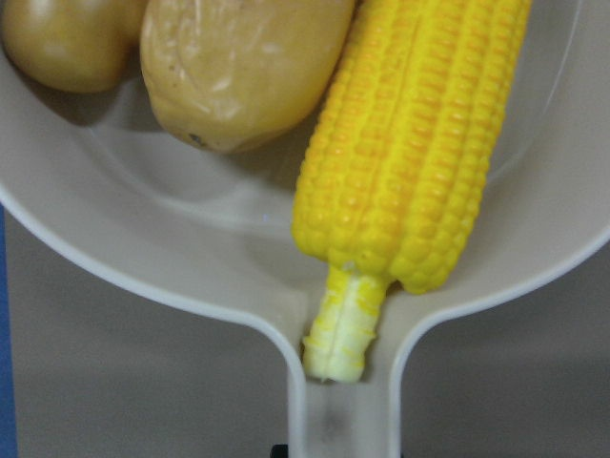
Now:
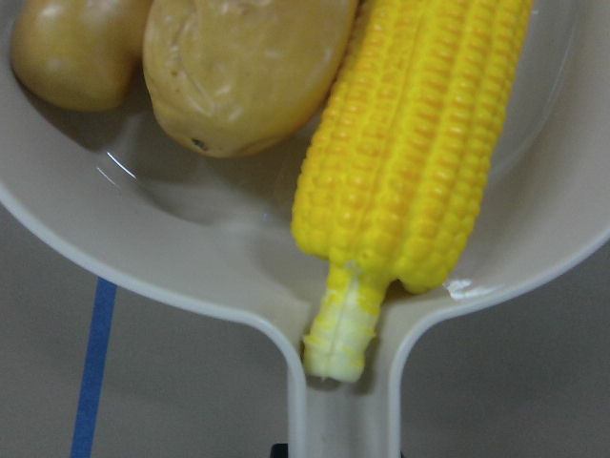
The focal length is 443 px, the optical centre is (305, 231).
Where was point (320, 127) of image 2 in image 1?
moved
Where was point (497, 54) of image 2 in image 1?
moved
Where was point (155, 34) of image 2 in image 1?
moved
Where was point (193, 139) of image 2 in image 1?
moved
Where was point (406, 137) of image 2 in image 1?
moved
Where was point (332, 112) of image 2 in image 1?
moved
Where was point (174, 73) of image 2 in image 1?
moved
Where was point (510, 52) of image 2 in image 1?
moved
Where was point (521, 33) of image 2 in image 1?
moved
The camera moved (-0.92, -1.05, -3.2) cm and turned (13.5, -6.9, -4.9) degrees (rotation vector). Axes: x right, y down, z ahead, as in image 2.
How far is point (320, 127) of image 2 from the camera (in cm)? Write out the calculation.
Match in image 1: it moved, so can't triangulate
Depth ≈ 13.6 cm
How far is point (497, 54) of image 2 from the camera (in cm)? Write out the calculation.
Match in image 1: it moved, so can't triangulate
Depth ≈ 12.8 cm
